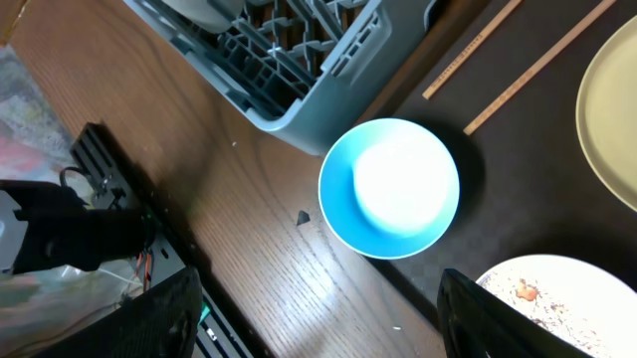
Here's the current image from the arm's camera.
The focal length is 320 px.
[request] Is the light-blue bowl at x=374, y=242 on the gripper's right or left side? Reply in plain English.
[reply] I'd say right.
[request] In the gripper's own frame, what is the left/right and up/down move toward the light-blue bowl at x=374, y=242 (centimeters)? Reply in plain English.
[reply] Go 5.3 centimetres to the right and 10.6 centimetres down.
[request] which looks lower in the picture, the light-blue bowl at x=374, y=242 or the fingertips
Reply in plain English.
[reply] The fingertips are lower in the picture.
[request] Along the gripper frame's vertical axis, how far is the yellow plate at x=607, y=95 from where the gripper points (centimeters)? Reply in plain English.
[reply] The gripper's vertical error to the yellow plate at x=607, y=95, expressed in its own frame, is 2.5 centimetres up.
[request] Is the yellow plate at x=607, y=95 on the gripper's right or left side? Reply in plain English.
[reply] I'd say right.
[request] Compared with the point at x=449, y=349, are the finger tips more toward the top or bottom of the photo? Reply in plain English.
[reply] The finger tips are closer to the top edge than the point at x=449, y=349.
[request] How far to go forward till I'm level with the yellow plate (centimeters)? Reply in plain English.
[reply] About 18.8 centimetres.
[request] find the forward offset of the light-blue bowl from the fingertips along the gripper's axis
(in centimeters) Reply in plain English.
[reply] 17.4 centimetres.
